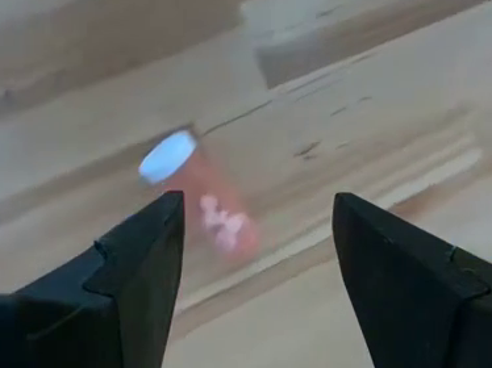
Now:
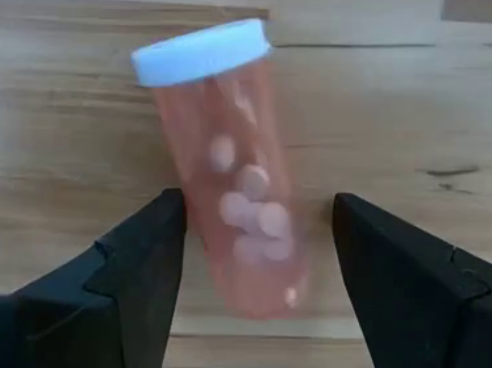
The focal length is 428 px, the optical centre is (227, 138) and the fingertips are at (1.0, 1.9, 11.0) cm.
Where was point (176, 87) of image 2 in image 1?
[168, 178]
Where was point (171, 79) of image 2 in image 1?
[163, 176]
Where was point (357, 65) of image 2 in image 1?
[241, 125]
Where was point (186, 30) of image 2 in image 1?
[154, 147]
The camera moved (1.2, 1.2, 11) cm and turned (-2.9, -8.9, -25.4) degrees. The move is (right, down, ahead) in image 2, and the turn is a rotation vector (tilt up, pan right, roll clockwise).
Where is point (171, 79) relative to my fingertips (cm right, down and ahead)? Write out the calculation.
Match in image 1: (163, 176)
Lens distortion: small
With the camera's turn undone = (163, 176) rotated by (2.9, 8.9, 25.4) degrees = (223, 138)
Parallax in y = 138 − 79 = 59 px
Pixels from centre = 138 − 138 = 0 px
Depth = (focal length × move down − pixels from centre × move ahead) / parallax = (428 × 1.2 − 0 × 11) / 59 = (513.6 − 0) / 59 = 513.6 / 59 = 8.7 cm
Right of the camera = (x − centre x) × depth / focal length = (171 − 227) × 8.7 / 428 = -1.1 cm
Down from the camera = (y − centre y) × depth / focal length = (79 − 138) × 8.7 / 428 = -1.2 cm
Offset = (right, down, depth) − fingertips = (-1.1, -1.2, 8.7) − (1.0, 1.9, 11.0) = (-2.1, -3.1, -2.3) cm
Between the fingers? no
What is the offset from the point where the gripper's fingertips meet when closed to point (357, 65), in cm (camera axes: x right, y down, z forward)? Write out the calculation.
Match in image 1: (241, 125)
Lens distortion: small
With the camera's turn undone = (241, 125) rotated by (2.9, 8.9, 25.4) degrees = (316, 126)
Parallax in y = 126 − 65 = 61 px
Pixels from centre = 126 − 138 = -12 px
Depth = (focal length × move down − pixels from centre × move ahead) / parallax = (428 × 1.2 − (-12) × 11) / 61 = (513.6 − (-132)) / 61 = 645.6 / 61 = 10.6 cm
Right of the camera = (x − centre x) × depth / focal length = (357 − 227) × 10.6 / 428 = 3.2 cm
Down from the camera = (y − centre y) × depth / focal length = (65 − 138) × 10.6 / 428 = -1.8 cm
Offset = (right, down, depth) − fingertips = (3.2, -1.8, 10.6) − (1.0, 1.9, 11.0) = (2.2, -3.7, -0.4) cm
Between the fingers? no
